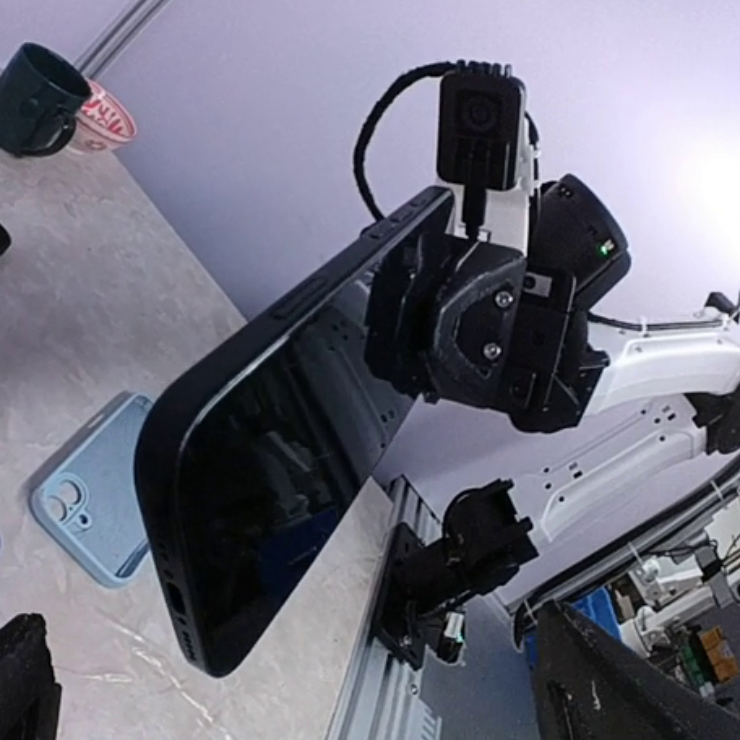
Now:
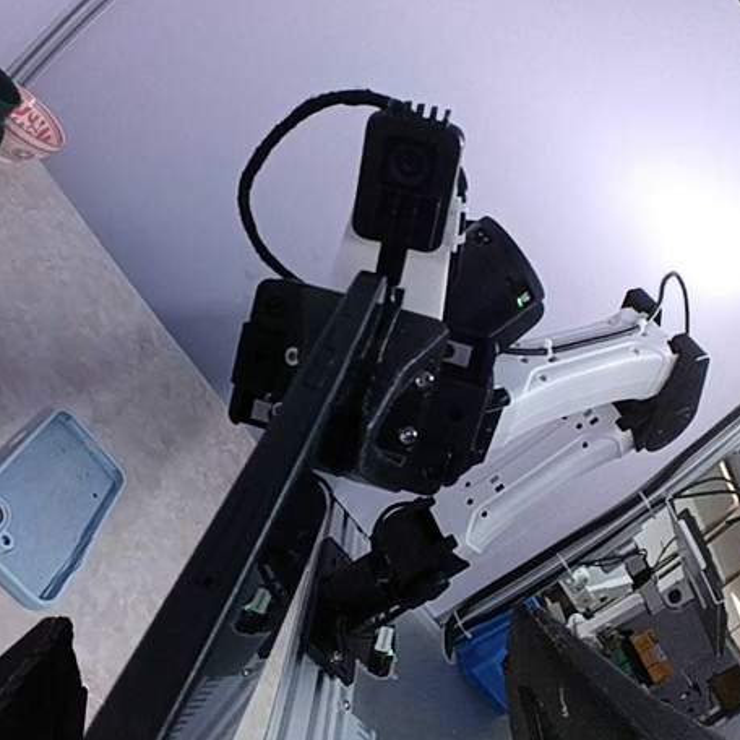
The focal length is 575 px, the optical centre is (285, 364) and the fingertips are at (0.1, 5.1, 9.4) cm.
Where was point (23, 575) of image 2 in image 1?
[100, 553]
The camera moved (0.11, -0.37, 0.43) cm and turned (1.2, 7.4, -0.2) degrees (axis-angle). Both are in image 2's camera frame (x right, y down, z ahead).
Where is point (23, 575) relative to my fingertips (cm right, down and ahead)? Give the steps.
Match in image 1: (100, 553)
Lens distortion: too large to triangulate
Estimated depth ≈ 28.5 cm
Right of the camera ≈ -14.7 cm
Down from the camera ≈ 11.9 cm
From the fingertips = (right, down, depth) - fingertips = (-14.7, 11.9, 28.5) - (0.1, 5.1, 9.4) = (-14.8, 6.8, 19.1) cm
Between the fingers? no
